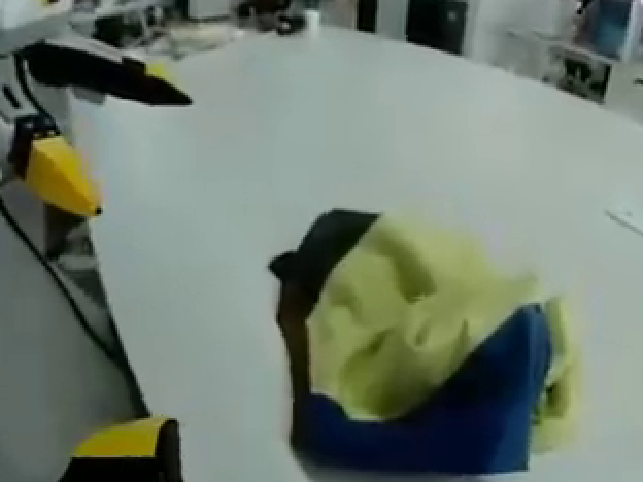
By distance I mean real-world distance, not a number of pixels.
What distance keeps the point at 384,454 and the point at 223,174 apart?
450 millimetres

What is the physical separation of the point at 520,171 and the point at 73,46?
0.589 meters

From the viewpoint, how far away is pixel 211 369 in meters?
0.320

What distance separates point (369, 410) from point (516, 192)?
40.0 cm

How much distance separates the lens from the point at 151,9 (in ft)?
16.015

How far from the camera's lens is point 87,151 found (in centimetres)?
67.6

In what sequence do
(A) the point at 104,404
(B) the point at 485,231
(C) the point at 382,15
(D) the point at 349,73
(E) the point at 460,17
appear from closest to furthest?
(A) the point at 104,404
(B) the point at 485,231
(D) the point at 349,73
(E) the point at 460,17
(C) the point at 382,15

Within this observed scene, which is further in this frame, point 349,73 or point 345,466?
point 349,73

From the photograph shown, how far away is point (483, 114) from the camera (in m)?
0.821

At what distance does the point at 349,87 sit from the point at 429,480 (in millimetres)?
867

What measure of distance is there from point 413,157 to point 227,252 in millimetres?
328

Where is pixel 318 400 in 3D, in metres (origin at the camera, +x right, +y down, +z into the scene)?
(-0.005, 0.102, 0.269)

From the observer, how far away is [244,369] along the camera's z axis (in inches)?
12.61

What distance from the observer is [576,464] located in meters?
0.230

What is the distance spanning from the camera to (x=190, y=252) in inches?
17.41

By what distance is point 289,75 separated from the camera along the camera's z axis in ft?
3.436

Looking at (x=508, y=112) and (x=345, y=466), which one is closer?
(x=345, y=466)

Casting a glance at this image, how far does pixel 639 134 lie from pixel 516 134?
38.5 cm

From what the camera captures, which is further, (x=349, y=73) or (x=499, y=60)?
(x=499, y=60)

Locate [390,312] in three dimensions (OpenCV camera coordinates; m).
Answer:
(0.053, 0.056, 0.336)

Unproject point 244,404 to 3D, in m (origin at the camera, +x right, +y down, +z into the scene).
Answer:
(-0.059, 0.115, 0.294)

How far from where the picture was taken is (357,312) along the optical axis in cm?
33.6

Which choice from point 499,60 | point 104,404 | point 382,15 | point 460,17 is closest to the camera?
point 104,404
